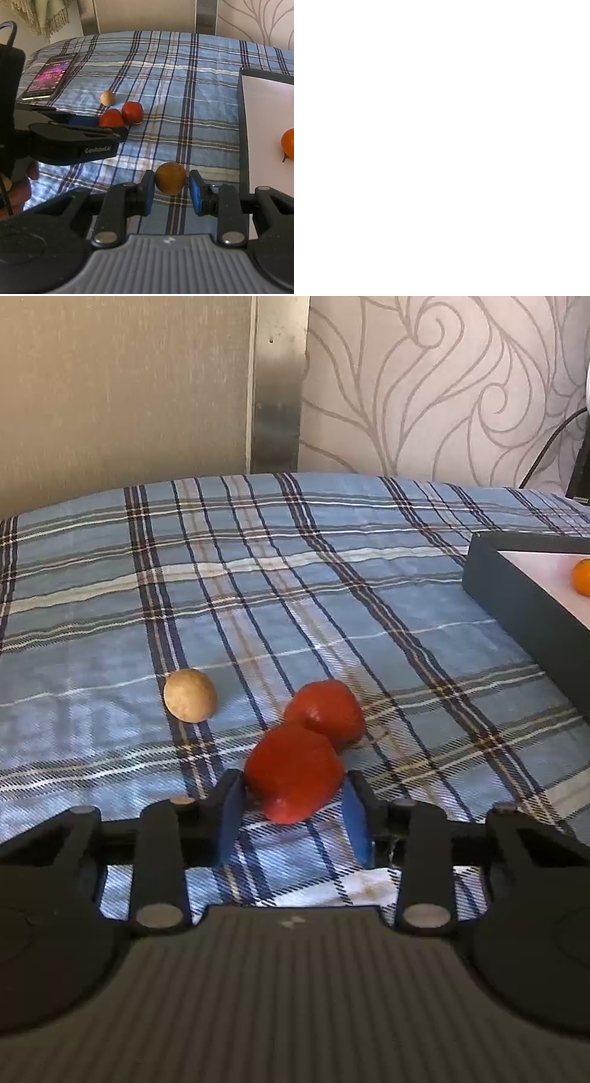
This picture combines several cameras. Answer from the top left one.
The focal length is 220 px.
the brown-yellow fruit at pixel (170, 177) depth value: 14.0 cm
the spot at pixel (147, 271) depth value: 4.8 cm
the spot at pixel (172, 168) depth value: 14.2 cm
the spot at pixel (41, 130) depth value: 14.6 cm
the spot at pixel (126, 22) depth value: 53.2 cm
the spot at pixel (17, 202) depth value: 16.4 cm
